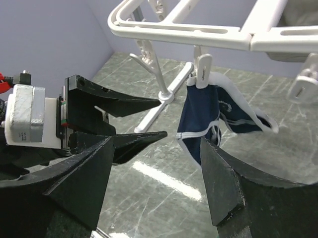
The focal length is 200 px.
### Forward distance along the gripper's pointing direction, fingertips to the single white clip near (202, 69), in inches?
Approximately 3.8 inches.

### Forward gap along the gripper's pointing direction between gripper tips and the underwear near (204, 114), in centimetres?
Still 9.0 centimetres.

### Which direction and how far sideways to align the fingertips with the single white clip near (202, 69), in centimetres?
4.8 centimetres to the right, more or less.

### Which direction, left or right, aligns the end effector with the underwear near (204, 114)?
Right!

